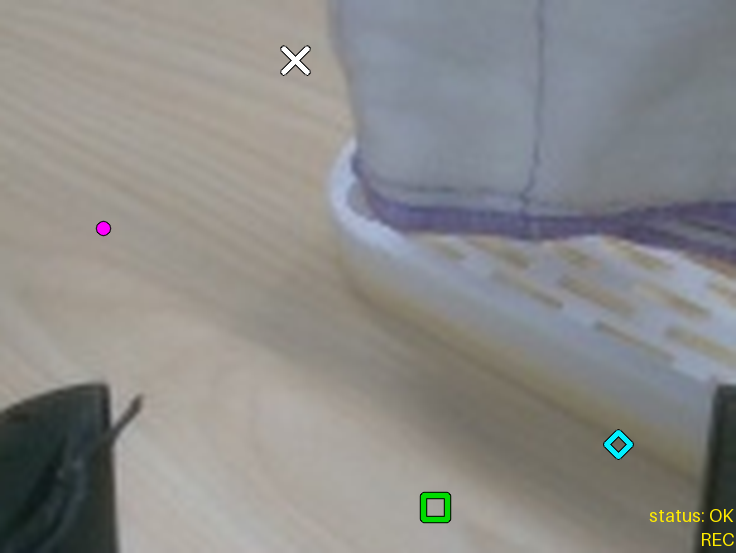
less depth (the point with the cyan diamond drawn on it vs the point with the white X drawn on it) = point with the cyan diamond drawn on it
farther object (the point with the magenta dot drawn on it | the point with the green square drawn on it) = point with the magenta dot drawn on it
